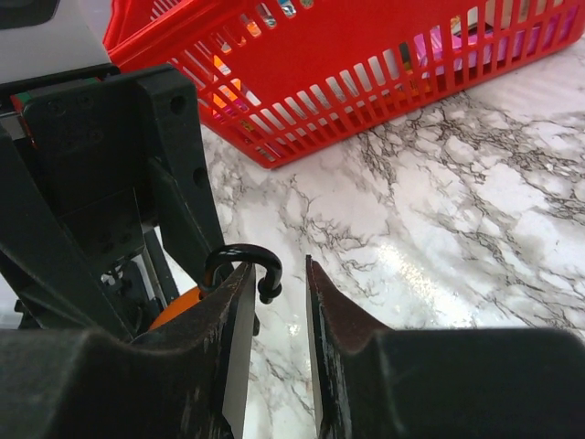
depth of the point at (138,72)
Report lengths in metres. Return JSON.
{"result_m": 0.14}
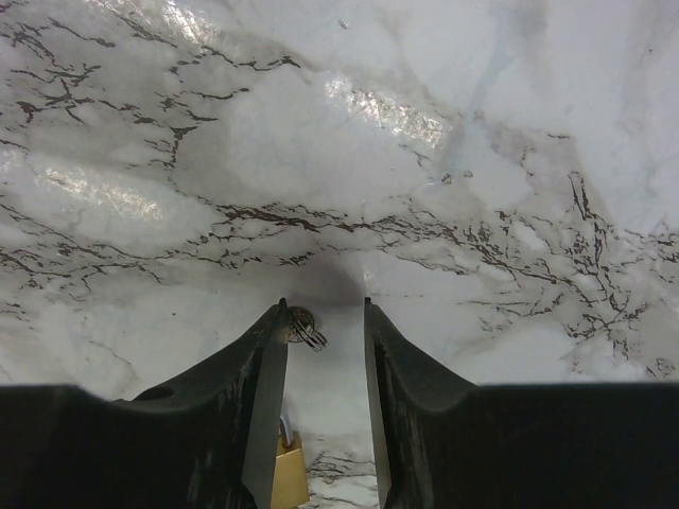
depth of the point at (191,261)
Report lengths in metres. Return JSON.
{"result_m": 0.14}
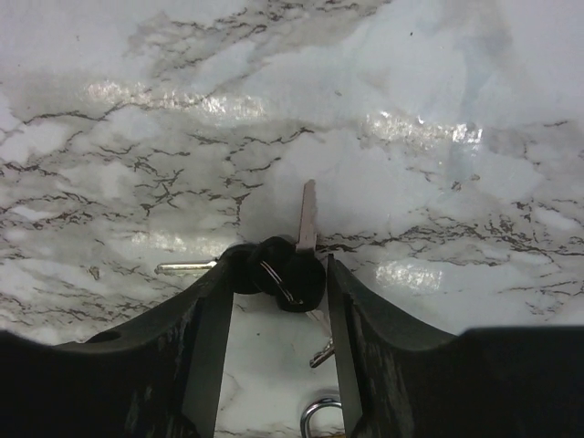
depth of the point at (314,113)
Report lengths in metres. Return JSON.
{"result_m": 0.14}
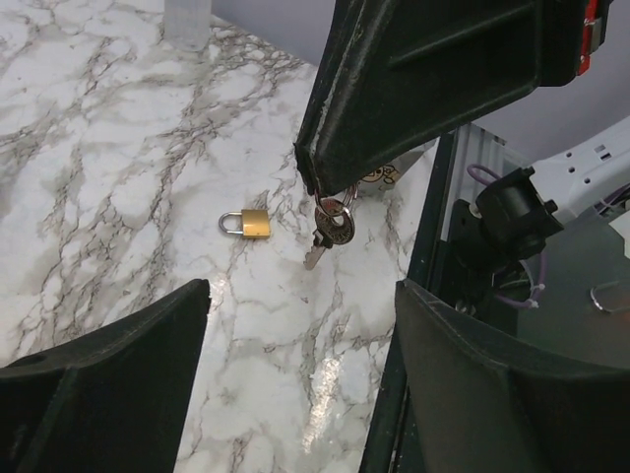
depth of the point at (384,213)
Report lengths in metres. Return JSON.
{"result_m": 0.54}
